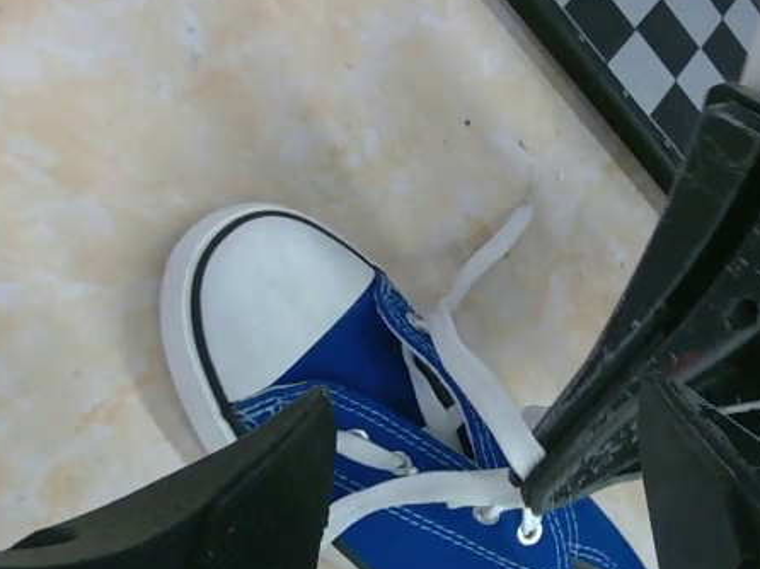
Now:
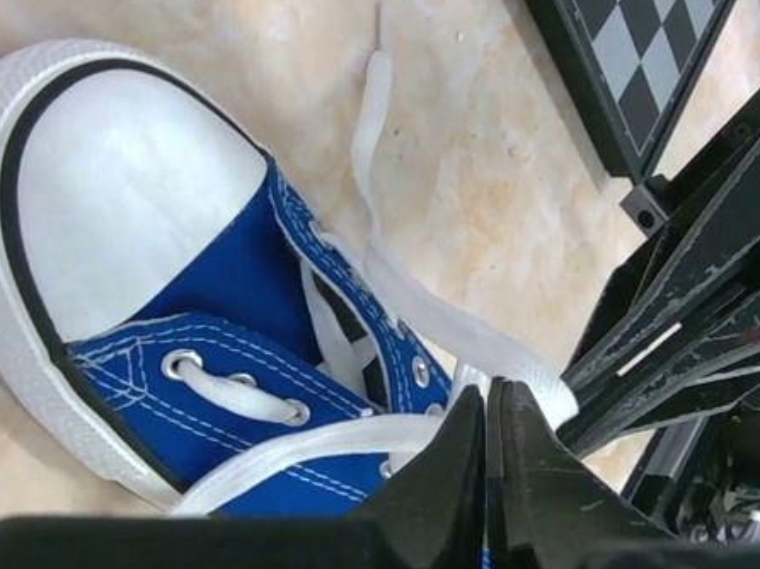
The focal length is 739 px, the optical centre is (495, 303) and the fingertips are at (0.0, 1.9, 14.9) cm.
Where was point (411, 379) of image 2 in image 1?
[491, 440]
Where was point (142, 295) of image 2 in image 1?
[281, 367]
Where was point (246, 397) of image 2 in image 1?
[360, 448]
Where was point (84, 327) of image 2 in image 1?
[242, 390]
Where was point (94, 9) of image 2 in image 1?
[268, 188]
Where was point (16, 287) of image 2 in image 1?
[200, 363]
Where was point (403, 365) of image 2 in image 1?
[480, 428]
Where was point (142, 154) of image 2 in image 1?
[279, 269]
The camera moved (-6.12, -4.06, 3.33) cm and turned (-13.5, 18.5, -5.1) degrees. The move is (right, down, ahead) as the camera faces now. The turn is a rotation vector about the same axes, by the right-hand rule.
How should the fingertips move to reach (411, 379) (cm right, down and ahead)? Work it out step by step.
Same point in image 1: (491, 440)
Lens distortion: small
Without the rotation = (491, 440) rotated by (13.5, -18.5, 5.1) degrees = (239, 254)
Disparity in x = 239 - 411 = -172 px
Pixels from centre = 239 - 495 = -256 px
Depth = (focal length × move right - pixels from centre × move ahead) / disparity = (739 × (-6.12) - (-256) × 3.33) / (-172) = (-4522.68 - (-852.48)) / (-172) = -3670.2 / (-172) = 21.3 cm
Right of the camera = (x - centre x) × depth / focal length = (411 - 495) × 21.3 / 739 = -2.4 cm
Down from the camera = (y - centre y) × depth / focal length = (379 - 303) × 21.3 / 739 = 2.2 cm
Offset = (right, down, depth) - fingertips = (-2.4, 2.2, 21.3) - (0.0, 1.9, 14.9) = (-2.4, 0.3, 6.4) cm
Is that point where the fingertips would close? no
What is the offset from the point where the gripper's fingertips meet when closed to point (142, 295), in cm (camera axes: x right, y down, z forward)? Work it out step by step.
Same point in image 1: (281, 367)
Lens distortion: small
Without the rotation = (281, 367) rotated by (13.5, -18.5, 5.1) degrees = (-19, 151)
Disparity in x = -19 - 142 = -161 px
Pixels from centre = -19 - 495 = -514 px
Depth = (focal length × move right - pixels from centre × move ahead) / disparity = (739 × (-6.12) - (-514) × 3.33) / (-161) = (-4522.68 - (-1711.62)) / (-161) = -2811.06 / (-161) = 17.5 cm
Right of the camera = (x - centre x) × depth / focal length = (142 - 495) × 17.5 / 739 = -8.4 cm
Down from the camera = (y - centre y) × depth / focal length = (295 - 303) × 17.5 / 739 = -0.2 cm
Offset = (right, down, depth) - fingertips = (-8.4, -0.2, 17.5) - (0.0, 1.9, 14.9) = (-8.4, -2.1, 2.6) cm
Is that point where the fingertips would close? no
